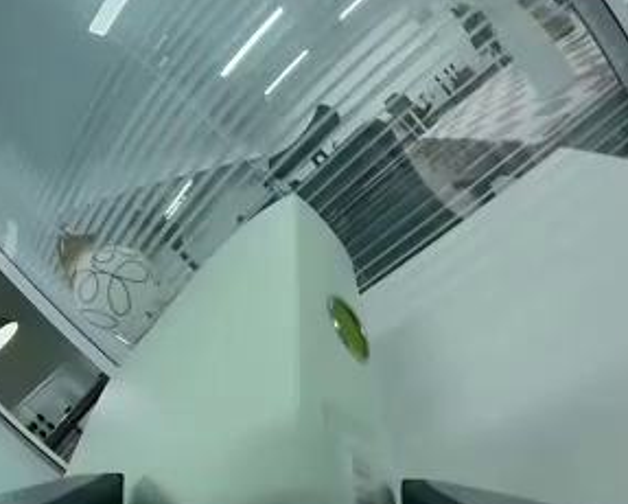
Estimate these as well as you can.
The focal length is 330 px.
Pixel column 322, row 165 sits 46 centimeters from the camera.
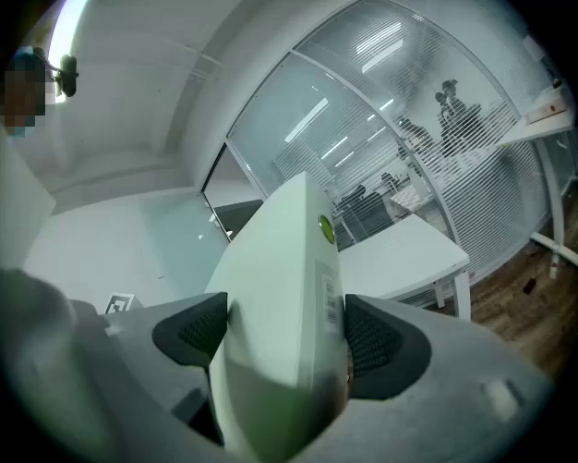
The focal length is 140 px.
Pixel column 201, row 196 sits 175 centimeters from the camera.
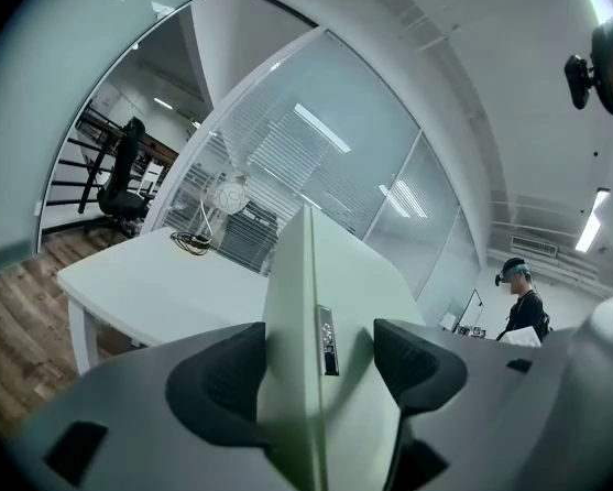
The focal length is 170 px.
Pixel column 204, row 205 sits 70 centimeters from the camera.
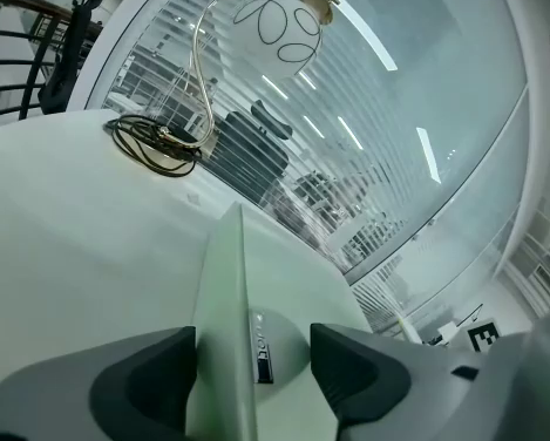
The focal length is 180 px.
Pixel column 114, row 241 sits 11 centimeters from the camera.
